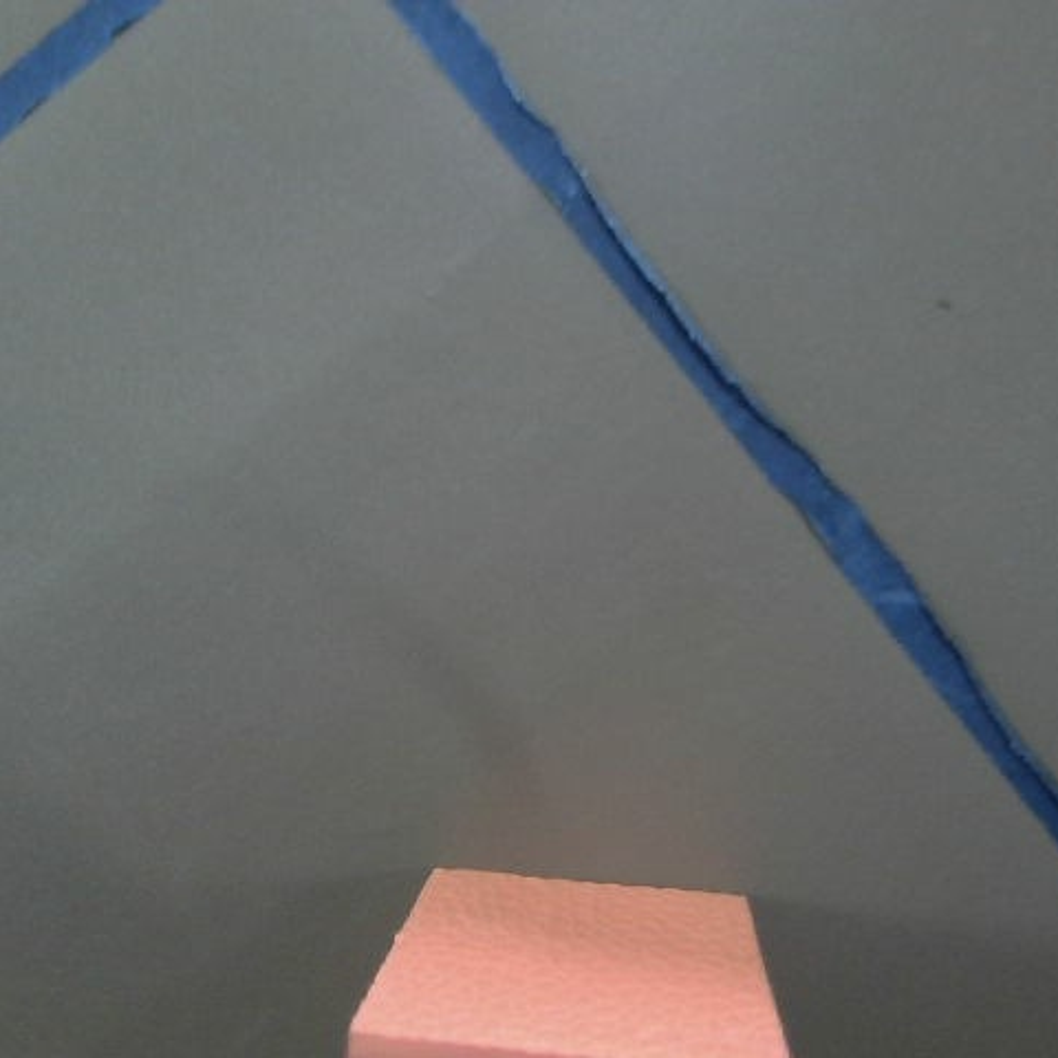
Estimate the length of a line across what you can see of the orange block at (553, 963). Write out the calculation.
Actual size ~ 5.9 cm
Opposite edges: (386, 963), (761, 963)
Apparent size = 761 - 386 = 375 px
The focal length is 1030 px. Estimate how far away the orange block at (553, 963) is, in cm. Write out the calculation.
Distance from the camera = focal length * actual size / apparent size = 1030 * 5.9 / 375 = 16.2 cm
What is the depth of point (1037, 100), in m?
0.183
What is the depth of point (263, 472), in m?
0.195
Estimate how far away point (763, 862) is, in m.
0.190
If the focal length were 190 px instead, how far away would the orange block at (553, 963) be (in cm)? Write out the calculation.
Distance from the camera = focal length * actual size / apparent size = 190 * 5.9 / 375 = 3.0 cm
